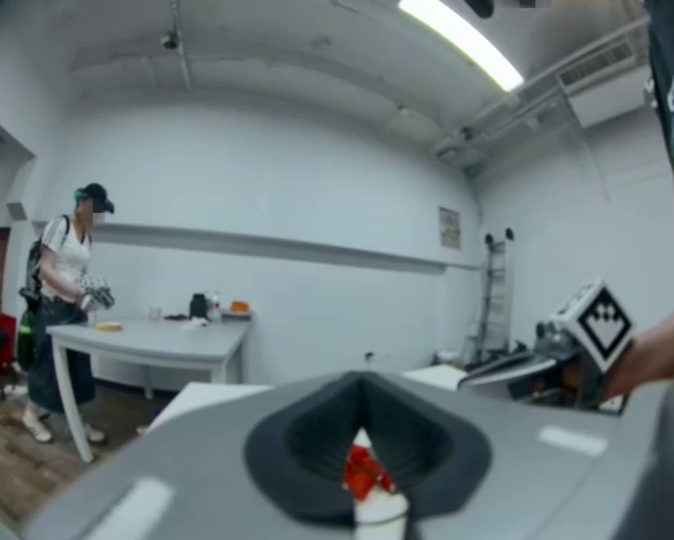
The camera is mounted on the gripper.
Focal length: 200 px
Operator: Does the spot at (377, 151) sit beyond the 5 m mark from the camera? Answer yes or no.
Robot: No.
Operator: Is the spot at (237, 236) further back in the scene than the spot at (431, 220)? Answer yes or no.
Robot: No.
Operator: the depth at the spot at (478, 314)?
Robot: 2.51 m.
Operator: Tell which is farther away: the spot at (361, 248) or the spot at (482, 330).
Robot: The spot at (482, 330).
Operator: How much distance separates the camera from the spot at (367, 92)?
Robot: 1.69 m.
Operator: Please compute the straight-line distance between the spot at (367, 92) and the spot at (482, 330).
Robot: 3.27 m.
